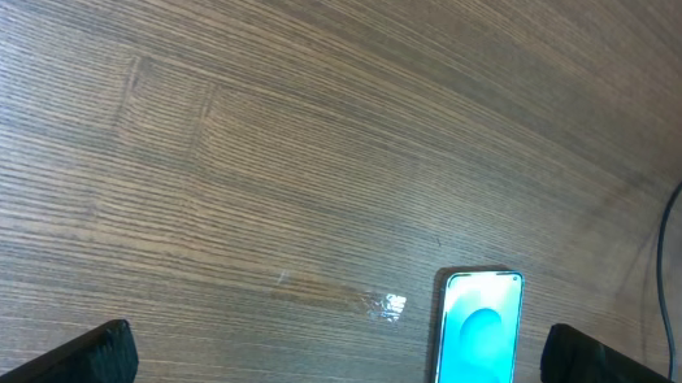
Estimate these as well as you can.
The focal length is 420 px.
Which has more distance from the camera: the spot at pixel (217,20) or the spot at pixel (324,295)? the spot at pixel (324,295)
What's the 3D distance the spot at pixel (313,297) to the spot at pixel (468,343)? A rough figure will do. about 12 cm
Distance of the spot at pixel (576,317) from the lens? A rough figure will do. about 35 cm
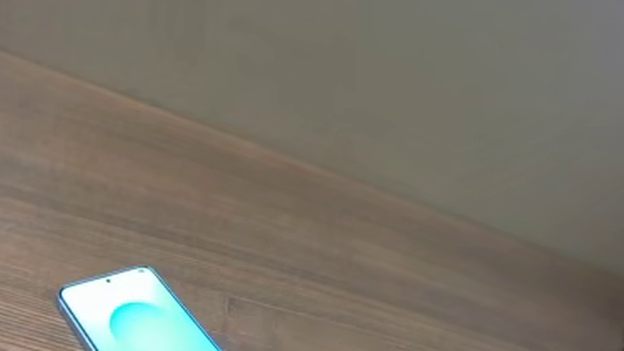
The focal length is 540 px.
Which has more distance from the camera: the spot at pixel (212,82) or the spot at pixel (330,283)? the spot at pixel (212,82)
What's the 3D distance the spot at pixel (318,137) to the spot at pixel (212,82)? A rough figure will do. about 14 cm
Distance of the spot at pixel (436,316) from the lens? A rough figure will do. about 49 cm
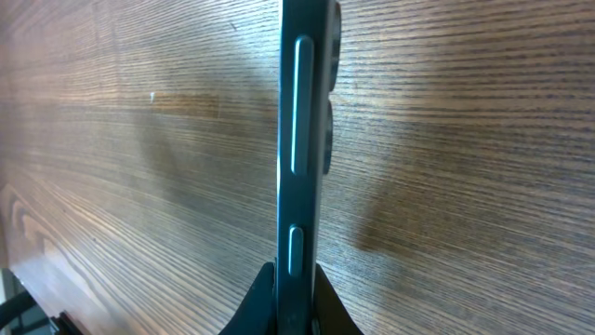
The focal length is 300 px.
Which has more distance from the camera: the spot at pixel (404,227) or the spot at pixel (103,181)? the spot at pixel (103,181)
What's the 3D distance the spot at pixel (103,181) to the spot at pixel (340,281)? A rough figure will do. about 30 cm
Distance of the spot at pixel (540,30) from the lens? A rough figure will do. about 10 cm
